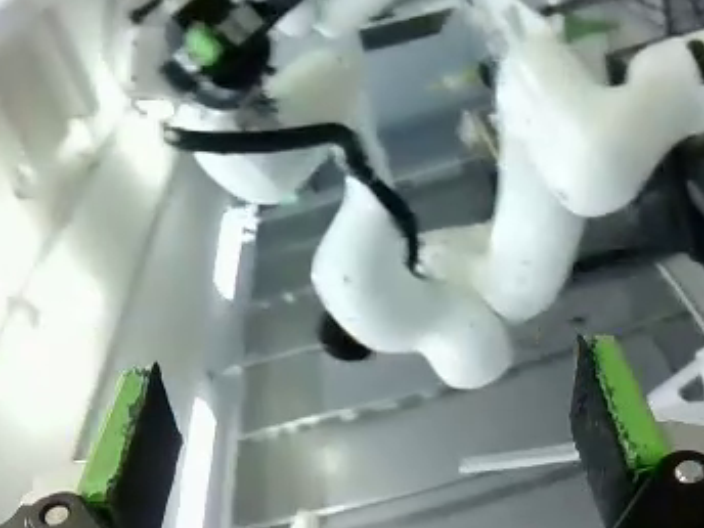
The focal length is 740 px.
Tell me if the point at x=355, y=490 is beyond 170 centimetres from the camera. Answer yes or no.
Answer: yes
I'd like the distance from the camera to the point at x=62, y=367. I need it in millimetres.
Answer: 2391 millimetres
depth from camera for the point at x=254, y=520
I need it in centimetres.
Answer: 340.6 centimetres
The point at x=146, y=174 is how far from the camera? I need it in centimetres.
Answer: 347.5 centimetres
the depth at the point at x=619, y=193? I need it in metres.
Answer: 0.759 metres
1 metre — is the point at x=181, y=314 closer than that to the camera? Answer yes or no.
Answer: no
